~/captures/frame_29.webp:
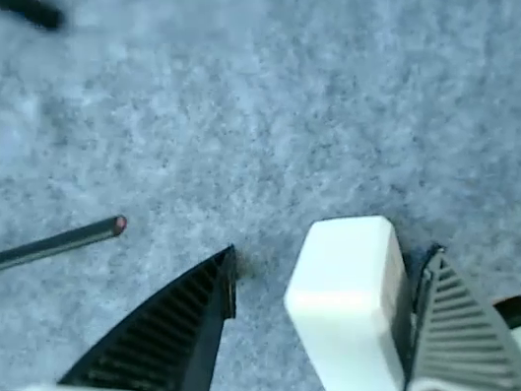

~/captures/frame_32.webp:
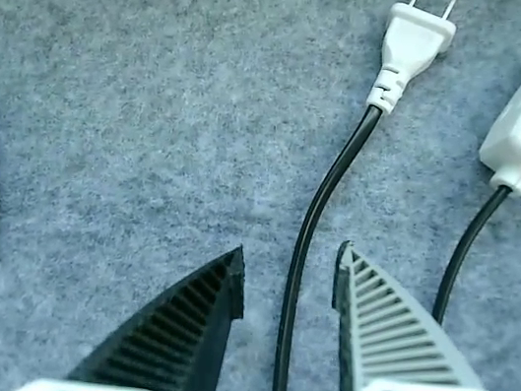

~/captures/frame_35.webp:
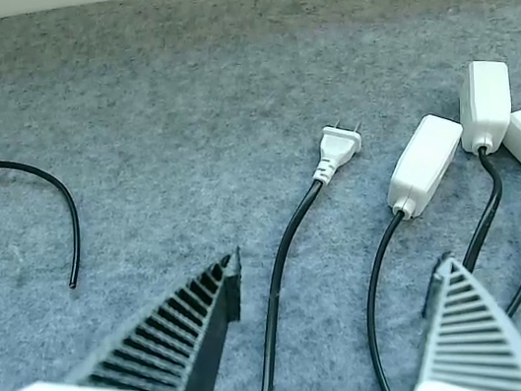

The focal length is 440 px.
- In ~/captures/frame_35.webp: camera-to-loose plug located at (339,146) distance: 254 millimetres
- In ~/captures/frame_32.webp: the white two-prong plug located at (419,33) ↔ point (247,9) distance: 64 millimetres
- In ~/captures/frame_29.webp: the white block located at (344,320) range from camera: 94 millimetres
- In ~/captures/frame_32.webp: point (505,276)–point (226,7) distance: 138 millimetres
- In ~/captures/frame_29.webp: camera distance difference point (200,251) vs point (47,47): 25 millimetres
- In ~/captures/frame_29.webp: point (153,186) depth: 105 millimetres
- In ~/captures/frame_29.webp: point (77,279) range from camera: 117 millimetres
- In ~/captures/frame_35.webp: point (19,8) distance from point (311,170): 335 millimetres
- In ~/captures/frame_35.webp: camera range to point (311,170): 258 millimetres
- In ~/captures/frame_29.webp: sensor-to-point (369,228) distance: 105 millimetres
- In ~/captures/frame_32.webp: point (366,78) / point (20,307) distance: 144 millimetres
